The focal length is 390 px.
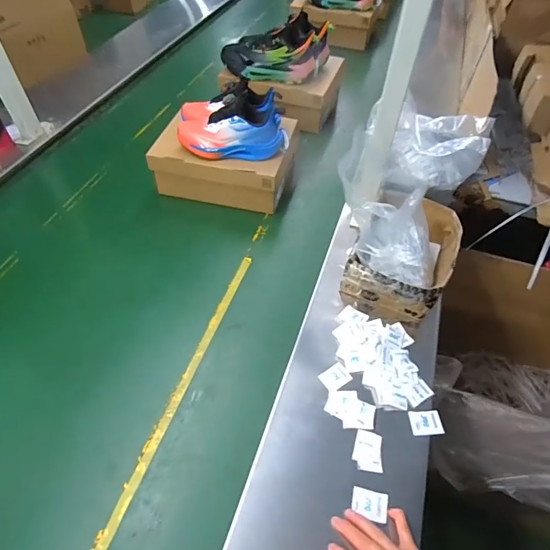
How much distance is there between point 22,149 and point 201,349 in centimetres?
77.4

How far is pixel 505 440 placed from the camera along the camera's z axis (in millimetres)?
778

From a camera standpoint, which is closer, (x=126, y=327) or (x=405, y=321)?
(x=405, y=321)

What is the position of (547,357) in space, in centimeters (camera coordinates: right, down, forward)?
(94.3, 28.5, 134.5)

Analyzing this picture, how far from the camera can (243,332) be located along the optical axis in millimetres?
733

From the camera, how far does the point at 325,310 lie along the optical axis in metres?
0.721

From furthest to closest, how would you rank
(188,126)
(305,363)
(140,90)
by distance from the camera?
(140,90)
(188,126)
(305,363)

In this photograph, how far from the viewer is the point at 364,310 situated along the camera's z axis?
0.745 meters

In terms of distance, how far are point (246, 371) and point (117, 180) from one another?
0.596 m

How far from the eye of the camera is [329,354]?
0.660m

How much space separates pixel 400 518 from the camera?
50.0 centimetres

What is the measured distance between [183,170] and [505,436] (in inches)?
34.36

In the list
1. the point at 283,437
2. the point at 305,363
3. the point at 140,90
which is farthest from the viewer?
the point at 140,90

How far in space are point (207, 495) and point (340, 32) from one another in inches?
60.11

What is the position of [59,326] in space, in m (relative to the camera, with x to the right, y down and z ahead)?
(-0.452, 0.108, 0.816)

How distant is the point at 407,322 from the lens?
0.725 m

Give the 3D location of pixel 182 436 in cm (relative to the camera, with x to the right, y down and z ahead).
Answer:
(-14.4, 25.1, 60.3)

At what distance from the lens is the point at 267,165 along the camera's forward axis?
85.8 centimetres

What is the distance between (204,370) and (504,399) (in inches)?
44.09

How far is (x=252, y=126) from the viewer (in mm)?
797

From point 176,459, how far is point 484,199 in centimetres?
87.6

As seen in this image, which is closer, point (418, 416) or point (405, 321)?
point (418, 416)

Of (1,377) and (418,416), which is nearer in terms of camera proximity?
(418,416)
